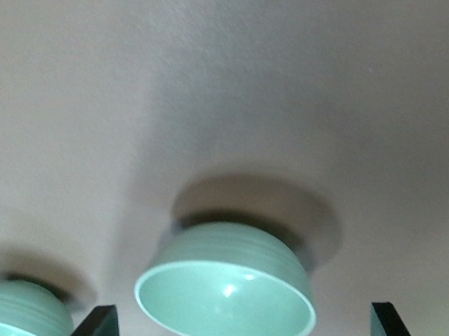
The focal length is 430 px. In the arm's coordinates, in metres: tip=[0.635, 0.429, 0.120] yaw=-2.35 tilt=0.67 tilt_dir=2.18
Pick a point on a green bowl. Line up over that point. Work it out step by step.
Green bowl: at (3, 323)
Where the gripper would land: (282, 114)
Error right in the image ≈ -0.246 m
Error up in the image ≈ -0.221 m
Image right, in the arm's axes = (cos(yaw), sin(yaw)) = (cos(-2.35), sin(-2.35)) = (-0.703, -0.711)
Image up, in the arm's axes = (-sin(yaw), cos(yaw)) = (0.711, -0.703)
Move = error right × image right + error up × image up = -0.246 × (-0.703, -0.711) + (-0.221) × (0.711, -0.703) = (0.016, 0.330) m
New position = tip + move = (0.635, 0.429) + (0.016, 0.330) = (0.651, 0.759) m
Distance to move = √(0.016² + 0.330²) = 0.330 m
Already lined up (within 0.02 m)? 0.330 ≥ 0.02, so no
